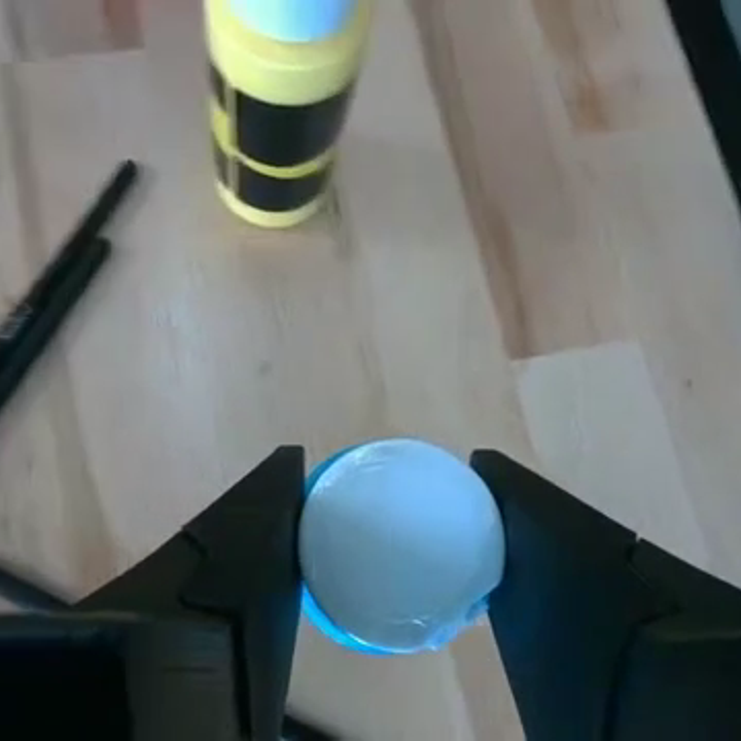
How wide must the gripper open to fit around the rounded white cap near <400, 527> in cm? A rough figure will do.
3
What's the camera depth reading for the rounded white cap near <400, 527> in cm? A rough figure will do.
9
